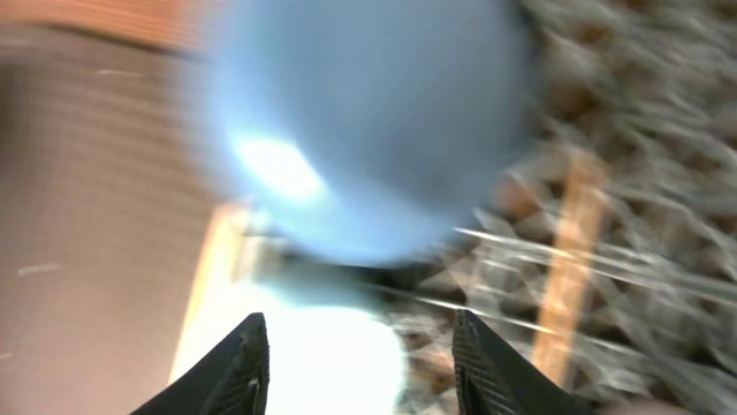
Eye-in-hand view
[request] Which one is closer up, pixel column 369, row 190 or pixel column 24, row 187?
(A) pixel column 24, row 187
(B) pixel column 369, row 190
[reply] (B)
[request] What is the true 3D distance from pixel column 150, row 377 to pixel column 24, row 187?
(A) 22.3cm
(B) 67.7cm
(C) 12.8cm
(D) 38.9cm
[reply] (A)
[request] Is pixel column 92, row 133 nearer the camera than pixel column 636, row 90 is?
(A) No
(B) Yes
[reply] (A)
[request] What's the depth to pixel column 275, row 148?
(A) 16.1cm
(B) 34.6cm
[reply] (A)
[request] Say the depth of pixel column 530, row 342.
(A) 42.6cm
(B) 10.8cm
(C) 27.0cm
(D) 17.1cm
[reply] (C)
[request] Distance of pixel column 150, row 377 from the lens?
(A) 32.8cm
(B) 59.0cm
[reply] (A)
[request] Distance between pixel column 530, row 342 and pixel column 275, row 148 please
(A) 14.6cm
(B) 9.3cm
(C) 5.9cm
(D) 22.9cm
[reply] (D)
